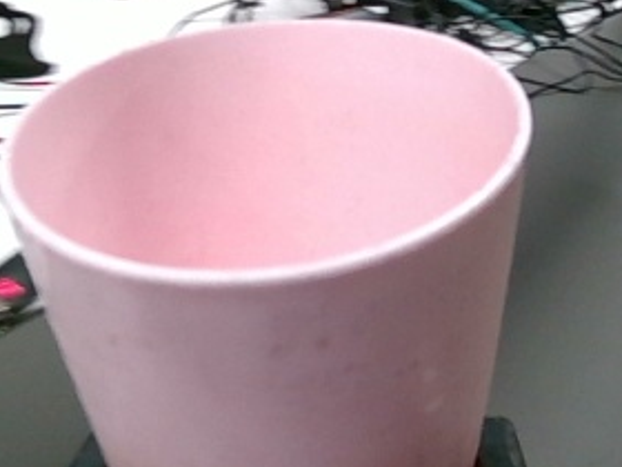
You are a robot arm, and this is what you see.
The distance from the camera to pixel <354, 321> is 9.1cm.
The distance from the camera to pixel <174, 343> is 9.2cm.
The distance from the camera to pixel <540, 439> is 52.3cm.
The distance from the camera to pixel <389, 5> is 107.4cm.
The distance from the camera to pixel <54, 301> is 10.1cm.
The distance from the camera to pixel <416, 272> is 9.1cm.
